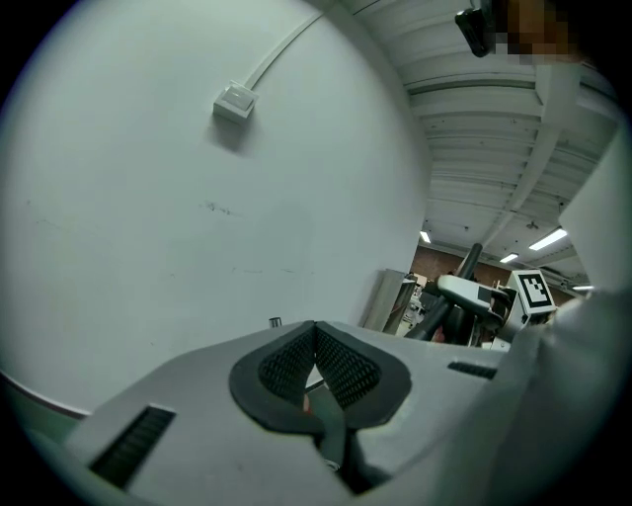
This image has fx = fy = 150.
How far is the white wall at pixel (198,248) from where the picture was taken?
316 millimeters.
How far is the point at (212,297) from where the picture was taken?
363 millimeters.
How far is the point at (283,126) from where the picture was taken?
362 millimeters.
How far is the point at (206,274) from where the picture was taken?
342 millimeters.
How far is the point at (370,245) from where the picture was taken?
850 millimeters.
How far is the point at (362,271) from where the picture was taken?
864 millimeters.
